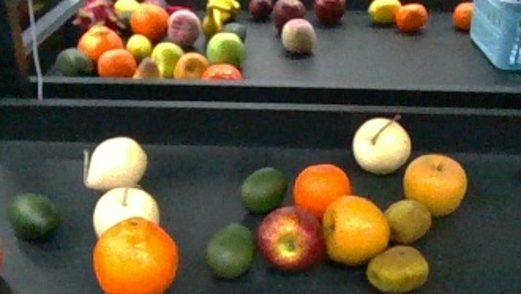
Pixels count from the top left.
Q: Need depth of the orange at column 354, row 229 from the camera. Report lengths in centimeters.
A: around 75.6 cm
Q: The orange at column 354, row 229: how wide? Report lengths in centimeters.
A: around 7.9 cm
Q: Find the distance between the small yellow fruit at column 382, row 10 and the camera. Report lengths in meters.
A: around 1.669 m
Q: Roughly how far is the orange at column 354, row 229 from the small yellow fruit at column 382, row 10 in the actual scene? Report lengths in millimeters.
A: around 1083 mm
